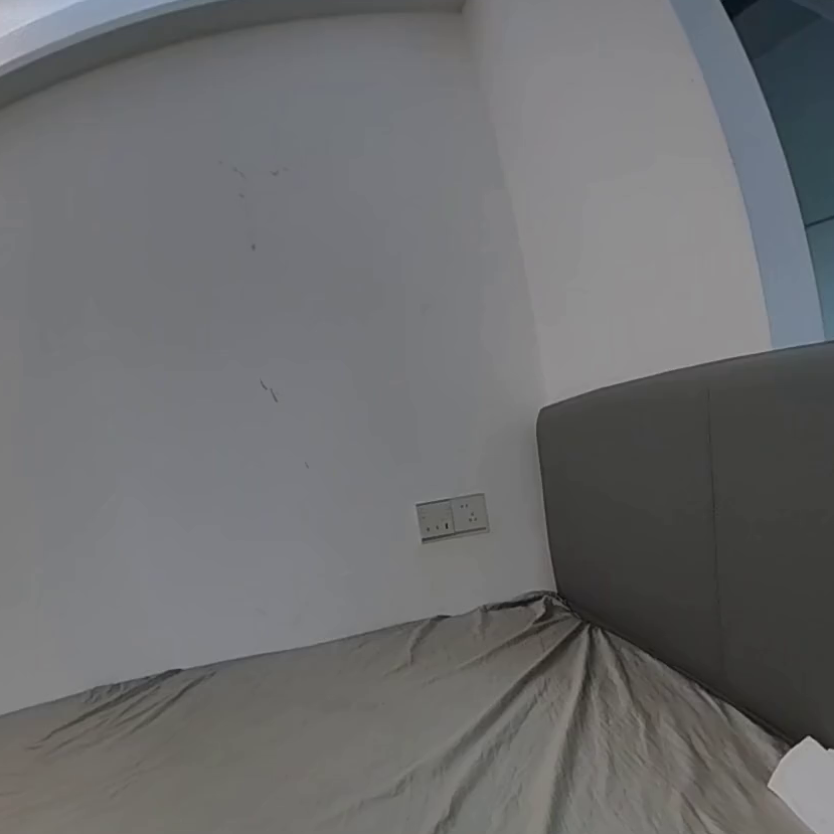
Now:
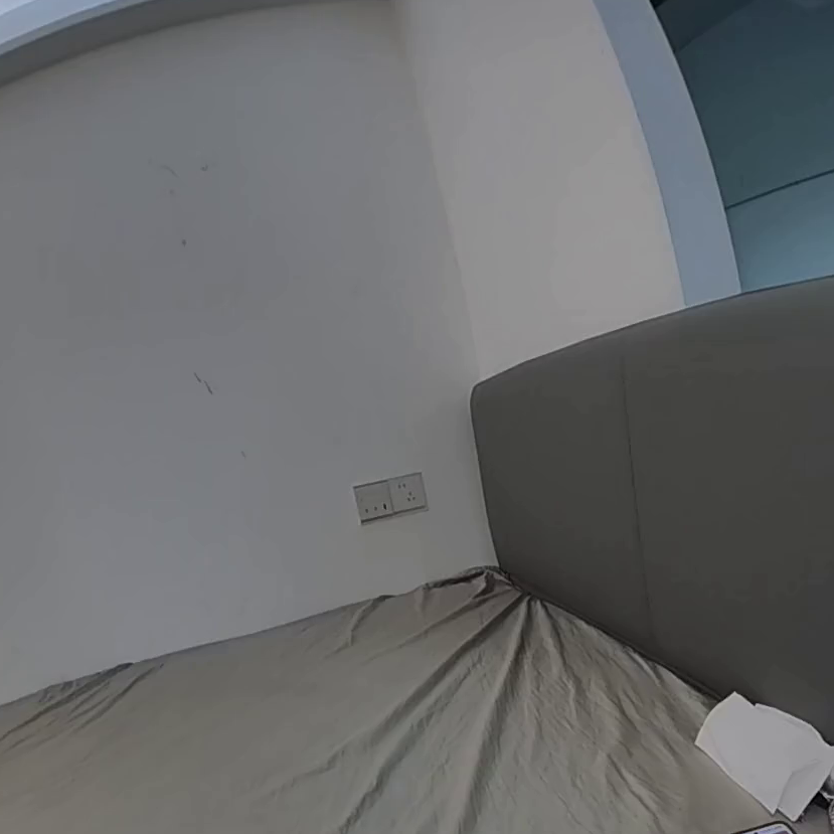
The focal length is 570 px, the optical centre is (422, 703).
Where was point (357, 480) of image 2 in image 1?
[420, 498]
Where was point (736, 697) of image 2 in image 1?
[810, 742]
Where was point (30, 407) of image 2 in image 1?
[90, 406]
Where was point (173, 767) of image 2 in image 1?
[231, 781]
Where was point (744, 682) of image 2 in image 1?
[819, 727]
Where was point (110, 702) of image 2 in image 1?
[160, 709]
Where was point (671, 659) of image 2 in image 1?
[742, 699]
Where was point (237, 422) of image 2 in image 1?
[302, 433]
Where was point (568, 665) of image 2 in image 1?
[636, 699]
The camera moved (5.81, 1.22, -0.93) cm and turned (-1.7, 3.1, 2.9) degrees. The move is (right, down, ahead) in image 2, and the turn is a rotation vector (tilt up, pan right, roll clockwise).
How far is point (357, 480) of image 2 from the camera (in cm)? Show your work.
In image 1: (420, 498)
Lens distortion: too large to triangulate
Estimated depth ≈ 136.4 cm
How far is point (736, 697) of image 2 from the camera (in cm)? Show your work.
In image 1: (810, 742)
Lens distortion: too large to triangulate
Estimated depth ≈ 60.3 cm
